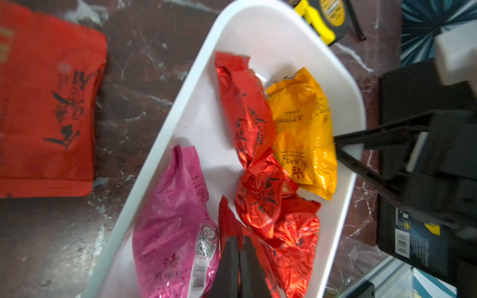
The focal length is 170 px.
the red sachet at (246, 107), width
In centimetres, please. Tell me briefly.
About 4.2 centimeters across.
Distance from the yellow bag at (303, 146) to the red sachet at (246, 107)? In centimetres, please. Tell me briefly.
That's roughly 6.3 centimeters.
